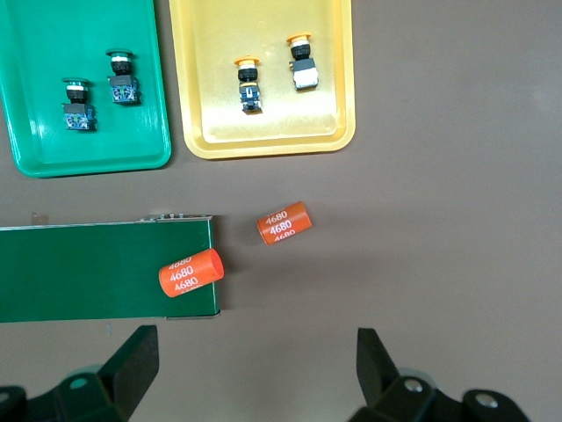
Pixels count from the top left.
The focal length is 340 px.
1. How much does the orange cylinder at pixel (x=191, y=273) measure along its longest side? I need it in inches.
~3.8in
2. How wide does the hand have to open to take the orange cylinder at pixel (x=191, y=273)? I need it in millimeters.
~45mm
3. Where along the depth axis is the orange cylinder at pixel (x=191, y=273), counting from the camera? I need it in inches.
~19.2in
